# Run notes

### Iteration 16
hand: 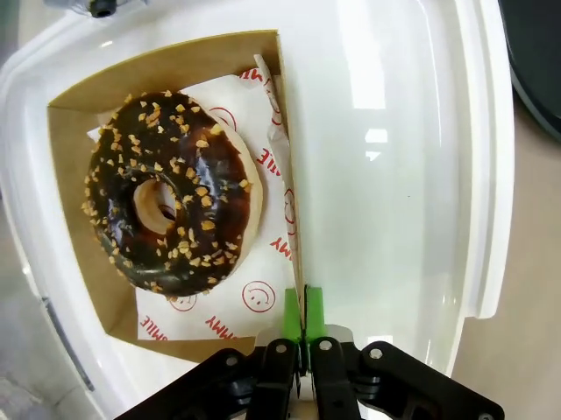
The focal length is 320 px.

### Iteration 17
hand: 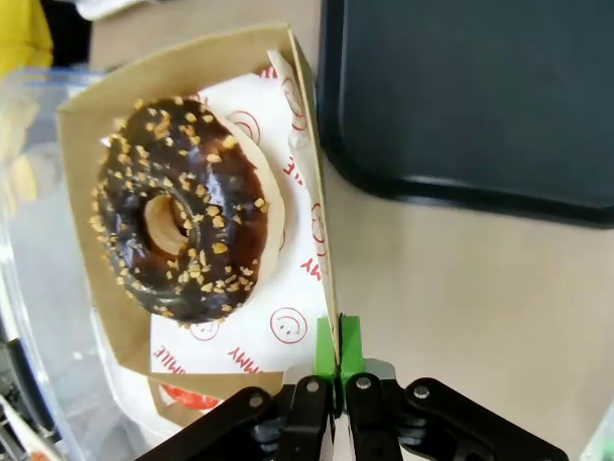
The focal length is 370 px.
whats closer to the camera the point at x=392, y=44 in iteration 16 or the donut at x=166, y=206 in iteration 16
The point at x=392, y=44 in iteration 16.
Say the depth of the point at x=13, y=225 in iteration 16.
18 cm.
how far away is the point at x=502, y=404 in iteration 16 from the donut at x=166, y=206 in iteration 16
My estimate is 26 cm.
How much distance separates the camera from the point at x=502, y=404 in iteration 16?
About 16 cm.
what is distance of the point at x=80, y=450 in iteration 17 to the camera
Maybe 24 cm.
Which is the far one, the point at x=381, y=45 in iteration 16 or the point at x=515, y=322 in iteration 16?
The farther one is the point at x=515, y=322 in iteration 16.
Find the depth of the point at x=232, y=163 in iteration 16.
12 cm or so.
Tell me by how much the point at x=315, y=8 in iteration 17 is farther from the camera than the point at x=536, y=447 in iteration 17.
It's 19 cm farther away.
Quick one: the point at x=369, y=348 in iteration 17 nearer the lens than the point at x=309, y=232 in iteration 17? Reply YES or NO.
NO
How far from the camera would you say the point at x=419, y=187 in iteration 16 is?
Around 13 cm.
